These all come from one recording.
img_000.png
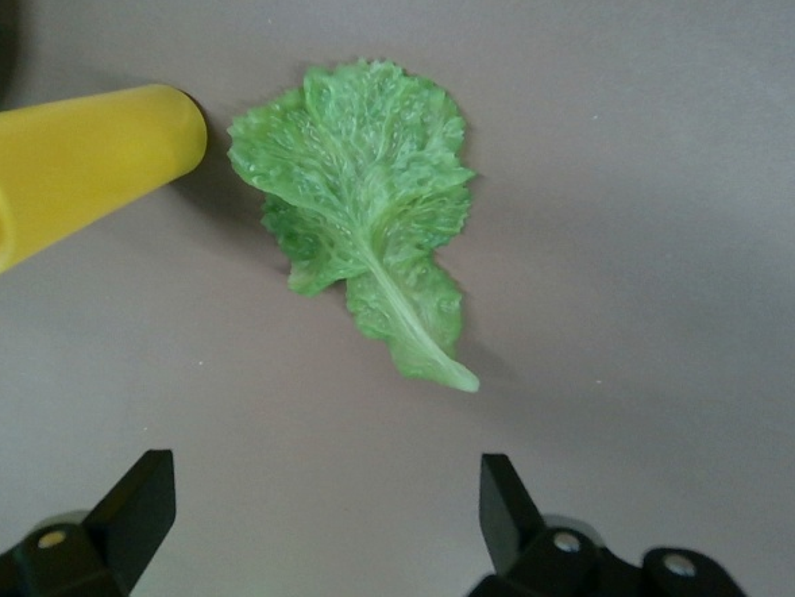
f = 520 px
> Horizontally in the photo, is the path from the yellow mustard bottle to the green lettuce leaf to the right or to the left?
right
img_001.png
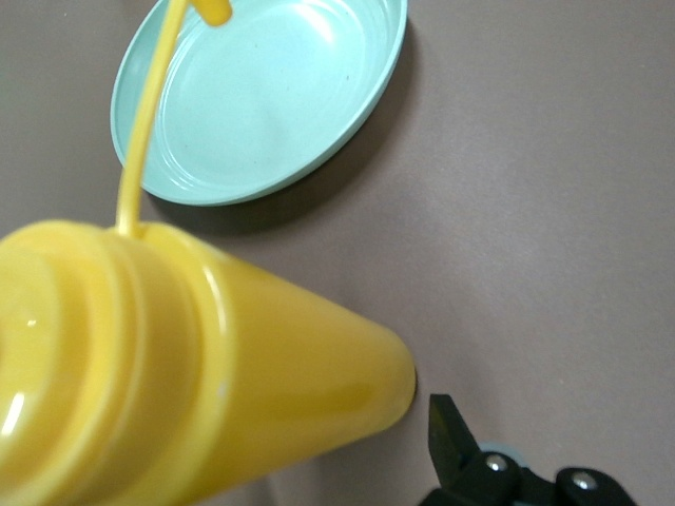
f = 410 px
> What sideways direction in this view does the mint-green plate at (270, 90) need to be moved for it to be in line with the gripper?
right
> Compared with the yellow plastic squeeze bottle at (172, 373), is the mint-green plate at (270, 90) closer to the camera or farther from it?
farther
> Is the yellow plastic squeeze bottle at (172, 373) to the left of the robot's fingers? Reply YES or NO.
YES
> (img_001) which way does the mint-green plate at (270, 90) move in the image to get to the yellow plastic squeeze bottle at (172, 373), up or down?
down
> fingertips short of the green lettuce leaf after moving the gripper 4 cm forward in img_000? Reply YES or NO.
YES
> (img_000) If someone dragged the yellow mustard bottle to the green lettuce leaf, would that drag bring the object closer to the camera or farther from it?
farther
